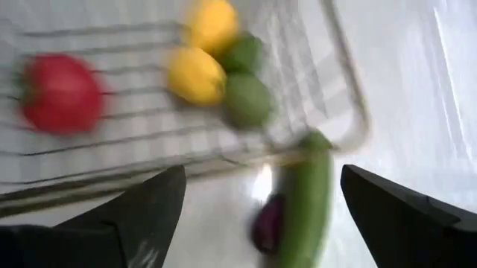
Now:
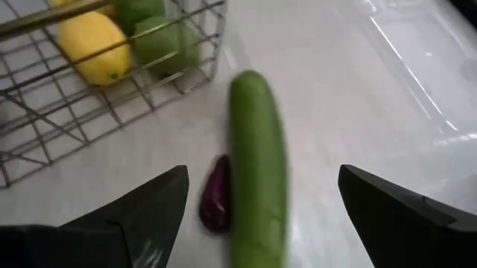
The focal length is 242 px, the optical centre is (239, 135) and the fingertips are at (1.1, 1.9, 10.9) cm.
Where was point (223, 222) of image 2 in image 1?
[268, 245]
